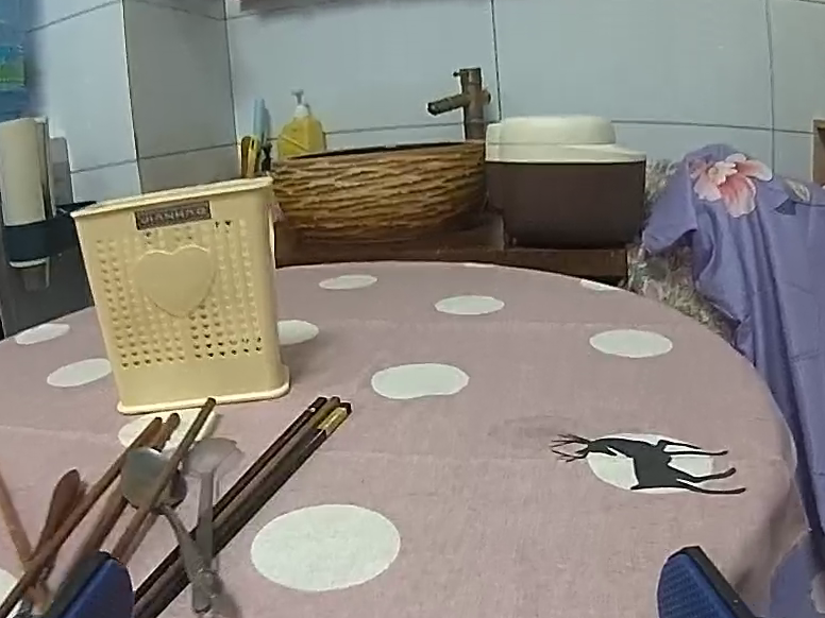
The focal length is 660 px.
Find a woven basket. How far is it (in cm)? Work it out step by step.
Pixel: (376, 192)
Edges: (378, 147), (384, 237)
Span in pixels = √((384 - 378)² + (237 - 147)²) = 90 px
Real span ≈ 13.9 cm
Distance = focal length · real span / span in pixels = 660 · 13.9 / 90 = 101.9 cm
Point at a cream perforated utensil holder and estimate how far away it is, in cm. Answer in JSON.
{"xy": [181, 264], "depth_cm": 43.0}
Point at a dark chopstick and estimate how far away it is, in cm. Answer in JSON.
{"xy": [299, 451], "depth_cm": 38.7}
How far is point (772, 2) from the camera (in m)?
1.04
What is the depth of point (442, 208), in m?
1.00
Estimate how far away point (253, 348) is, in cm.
46.3
